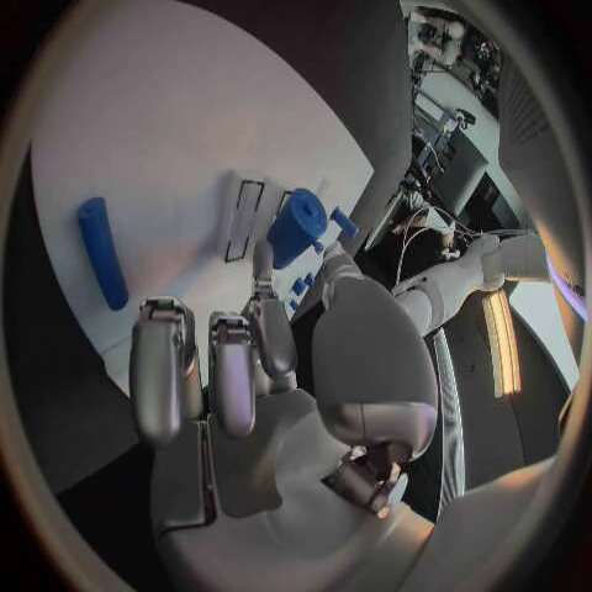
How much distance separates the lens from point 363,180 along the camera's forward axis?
24.8 centimetres

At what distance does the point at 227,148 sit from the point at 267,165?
3.5 centimetres

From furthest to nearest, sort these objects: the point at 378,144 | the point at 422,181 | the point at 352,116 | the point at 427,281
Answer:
the point at 422,181, the point at 427,281, the point at 378,144, the point at 352,116

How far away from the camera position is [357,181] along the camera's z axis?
23.3cm

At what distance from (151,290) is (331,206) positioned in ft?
0.74

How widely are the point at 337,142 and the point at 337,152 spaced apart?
1.1cm

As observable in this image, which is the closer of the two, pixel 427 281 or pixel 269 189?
pixel 269 189

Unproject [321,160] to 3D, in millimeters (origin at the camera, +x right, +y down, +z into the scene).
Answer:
(30, -109, 145)

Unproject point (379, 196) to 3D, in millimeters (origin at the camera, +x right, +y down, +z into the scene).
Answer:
(246, -222, 397)

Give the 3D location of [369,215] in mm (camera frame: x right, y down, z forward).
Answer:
(225, -187, 430)

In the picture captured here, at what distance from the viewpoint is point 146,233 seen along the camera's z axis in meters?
0.07

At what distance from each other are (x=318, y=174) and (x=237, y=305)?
0.15 meters

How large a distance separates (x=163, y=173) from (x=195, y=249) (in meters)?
0.05

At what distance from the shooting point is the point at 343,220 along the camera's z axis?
21.7cm

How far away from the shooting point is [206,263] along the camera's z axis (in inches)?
4.83

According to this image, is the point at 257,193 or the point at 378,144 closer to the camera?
the point at 257,193

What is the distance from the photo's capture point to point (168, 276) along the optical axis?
0.326 ft

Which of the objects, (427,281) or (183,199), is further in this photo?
(427,281)

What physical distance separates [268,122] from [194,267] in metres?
0.10

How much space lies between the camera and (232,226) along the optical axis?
0.11 metres

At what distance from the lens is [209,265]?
0.13 m

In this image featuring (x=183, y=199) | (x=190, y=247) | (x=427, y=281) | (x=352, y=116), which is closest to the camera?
(x=183, y=199)

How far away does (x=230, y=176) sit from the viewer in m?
0.09
